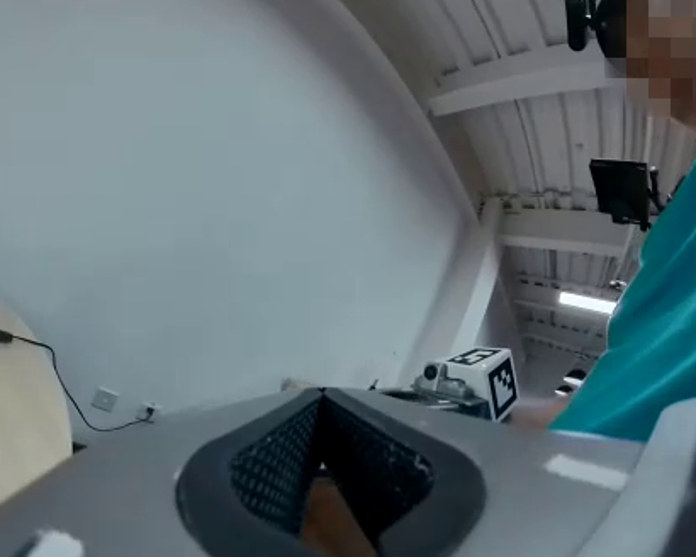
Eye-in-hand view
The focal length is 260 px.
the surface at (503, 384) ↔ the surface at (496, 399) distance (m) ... 0.022
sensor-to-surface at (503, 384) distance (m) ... 0.275
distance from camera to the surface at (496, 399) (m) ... 0.263
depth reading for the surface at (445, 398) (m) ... 0.267
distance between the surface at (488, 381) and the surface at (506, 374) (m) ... 0.042
